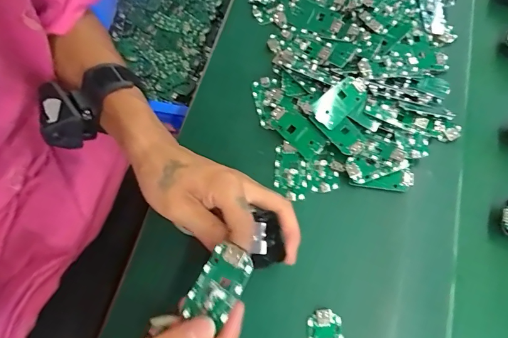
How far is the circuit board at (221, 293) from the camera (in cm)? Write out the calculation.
Endpoints: (232, 244), (186, 319)
Physical span ≈ 6.0 cm
Apparent span = √((232 - 186)² + (319 - 244)²) = 88 px
Focal length ≈ 350 px
Depth = focal length × physical span / apparent span = 350 × 6.0 / 88 = 23.9 cm
